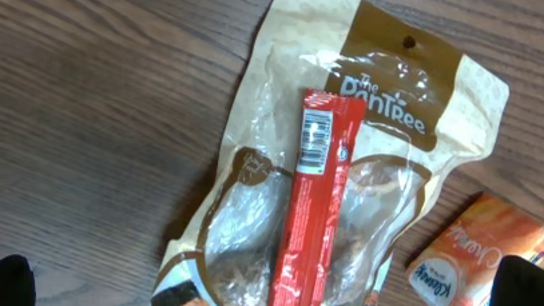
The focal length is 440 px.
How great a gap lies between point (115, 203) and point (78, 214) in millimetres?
22

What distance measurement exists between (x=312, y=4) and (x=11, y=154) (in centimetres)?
18.3

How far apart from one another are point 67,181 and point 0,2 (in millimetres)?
100

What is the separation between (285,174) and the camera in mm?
240

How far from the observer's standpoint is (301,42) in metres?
0.226

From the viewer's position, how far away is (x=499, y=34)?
0.855ft

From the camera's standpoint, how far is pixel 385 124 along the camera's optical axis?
0.768 feet

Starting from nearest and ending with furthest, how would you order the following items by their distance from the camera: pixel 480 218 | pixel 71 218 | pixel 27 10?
pixel 27 10
pixel 71 218
pixel 480 218

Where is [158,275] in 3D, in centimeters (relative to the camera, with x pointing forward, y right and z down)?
(24.0, -6.2, 6.7)

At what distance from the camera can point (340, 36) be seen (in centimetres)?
23.0

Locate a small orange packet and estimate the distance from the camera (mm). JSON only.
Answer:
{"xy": [481, 259], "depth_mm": 252}

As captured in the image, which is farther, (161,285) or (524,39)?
(524,39)

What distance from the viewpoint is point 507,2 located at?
256mm

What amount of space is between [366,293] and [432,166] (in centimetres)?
8.3

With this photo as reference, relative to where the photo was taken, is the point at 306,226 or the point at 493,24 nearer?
the point at 306,226

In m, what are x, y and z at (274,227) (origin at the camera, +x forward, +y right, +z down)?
(0.245, 0.001, 0.041)

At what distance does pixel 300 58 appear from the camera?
226 mm

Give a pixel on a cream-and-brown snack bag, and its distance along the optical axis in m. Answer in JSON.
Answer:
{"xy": [361, 153], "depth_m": 0.236}

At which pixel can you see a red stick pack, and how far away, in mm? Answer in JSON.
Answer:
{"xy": [314, 206], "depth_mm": 230}

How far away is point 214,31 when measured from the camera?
0.761 feet
